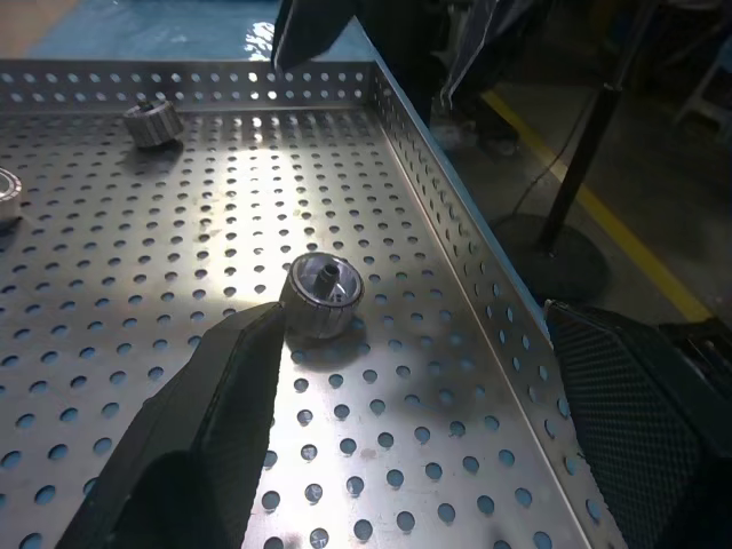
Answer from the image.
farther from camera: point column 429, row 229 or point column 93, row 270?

point column 429, row 229

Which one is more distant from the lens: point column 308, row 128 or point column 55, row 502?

point column 308, row 128

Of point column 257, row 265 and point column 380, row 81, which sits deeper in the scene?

point column 380, row 81

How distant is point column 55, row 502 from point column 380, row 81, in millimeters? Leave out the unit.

337

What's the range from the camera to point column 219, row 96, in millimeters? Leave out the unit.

358

